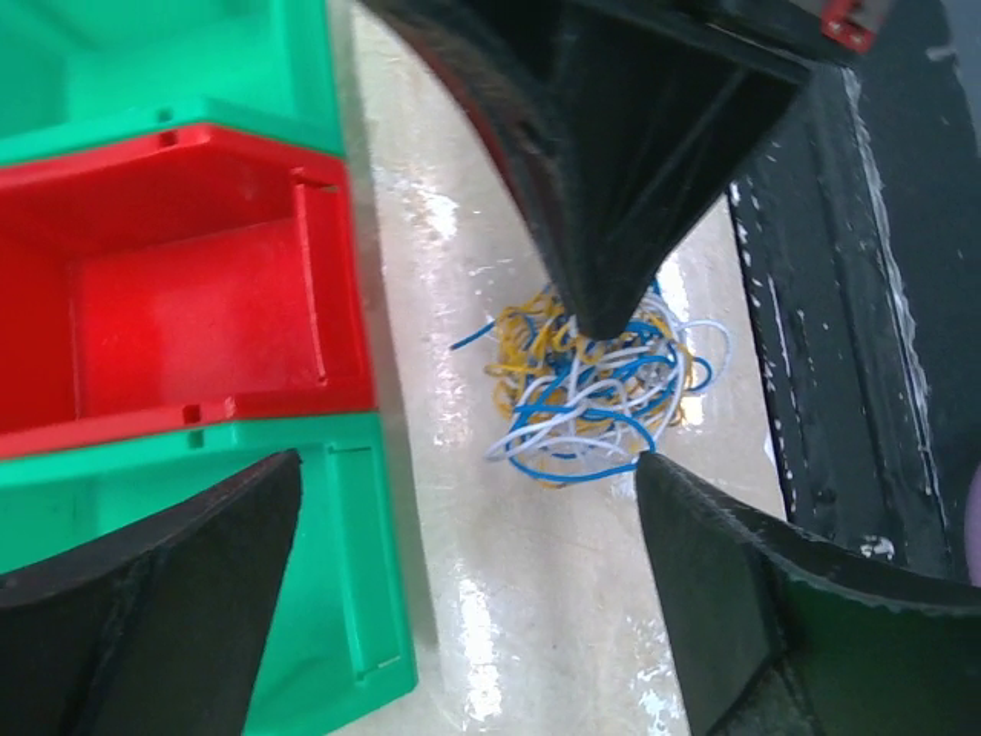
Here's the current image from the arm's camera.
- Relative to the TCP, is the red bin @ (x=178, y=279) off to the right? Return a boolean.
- False
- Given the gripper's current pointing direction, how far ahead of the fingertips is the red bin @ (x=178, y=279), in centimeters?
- Approx. 16.5 cm.
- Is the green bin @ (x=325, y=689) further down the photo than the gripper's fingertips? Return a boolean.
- True.
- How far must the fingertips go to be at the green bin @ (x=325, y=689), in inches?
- Looks like 6.0 in.
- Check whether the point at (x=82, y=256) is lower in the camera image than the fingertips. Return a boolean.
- False.
